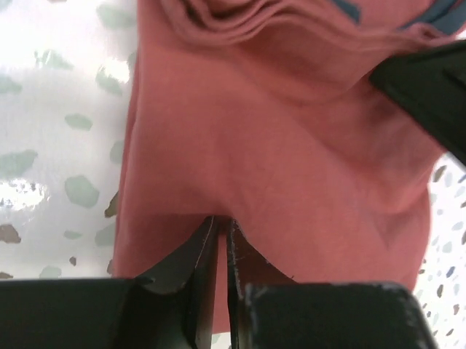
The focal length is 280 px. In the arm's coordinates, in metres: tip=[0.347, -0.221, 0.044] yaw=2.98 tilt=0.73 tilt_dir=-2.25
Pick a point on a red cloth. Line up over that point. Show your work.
Red cloth: pixel (261, 126)
Going straight down, the gripper lands at: (203, 206)
Gap right in the picture ~ 0.020 m
Gap up in the picture ~ 0.049 m
Picture right, in the arm's axes = (cos(yaw), sin(yaw)) = (cos(2.98), sin(2.98)) = (-0.987, 0.161)
Picture up, in the arm's axes = (-sin(yaw), cos(yaw)) = (-0.161, -0.987)
Move = gap right * picture right + gap up * picture up = 0.020 * (-0.987, 0.161) + 0.049 * (-0.161, -0.987) = (-0.028, -0.045) m
New position = tip + move = (0.347, -0.221) + (-0.028, -0.045) = (0.319, -0.266) m
Distance to move = sqrt((-0.028)**2 + (-0.045)**2) = 0.053 m
Already lined up (within 0.02 m)? 0.053 >= 0.02, so no
